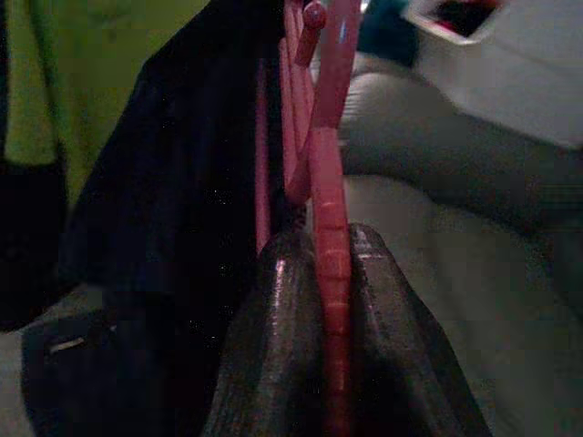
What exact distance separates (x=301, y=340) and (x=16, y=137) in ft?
1.648

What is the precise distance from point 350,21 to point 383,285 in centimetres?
5.2

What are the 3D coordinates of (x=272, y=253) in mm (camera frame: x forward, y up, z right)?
(69, -8, -3)

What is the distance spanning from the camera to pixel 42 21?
0.396 m

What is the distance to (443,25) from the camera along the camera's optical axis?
790 millimetres

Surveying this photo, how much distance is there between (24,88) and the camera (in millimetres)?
409

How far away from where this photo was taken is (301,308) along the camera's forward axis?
2.37 inches

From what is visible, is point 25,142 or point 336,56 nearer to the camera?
point 336,56

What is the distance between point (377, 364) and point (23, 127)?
50.7 cm

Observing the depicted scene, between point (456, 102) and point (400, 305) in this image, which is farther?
point (456, 102)

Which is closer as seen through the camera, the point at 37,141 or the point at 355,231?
the point at 355,231

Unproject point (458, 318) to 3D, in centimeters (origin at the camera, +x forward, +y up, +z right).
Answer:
(52.3, -15.3, 24.6)

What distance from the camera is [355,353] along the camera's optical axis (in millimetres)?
60

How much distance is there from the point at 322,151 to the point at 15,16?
17.81 inches

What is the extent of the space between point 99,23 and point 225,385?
51.8 centimetres

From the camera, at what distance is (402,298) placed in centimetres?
6.3

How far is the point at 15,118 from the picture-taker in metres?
0.417

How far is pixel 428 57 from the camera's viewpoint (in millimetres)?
803

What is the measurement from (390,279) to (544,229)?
898mm

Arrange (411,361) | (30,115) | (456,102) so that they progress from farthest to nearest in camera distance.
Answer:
(456,102), (30,115), (411,361)

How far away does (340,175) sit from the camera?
7.7 centimetres

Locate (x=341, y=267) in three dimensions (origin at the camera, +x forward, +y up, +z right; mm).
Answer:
(68, -10, 10)

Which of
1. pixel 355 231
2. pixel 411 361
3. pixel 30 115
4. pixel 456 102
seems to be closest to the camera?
pixel 411 361
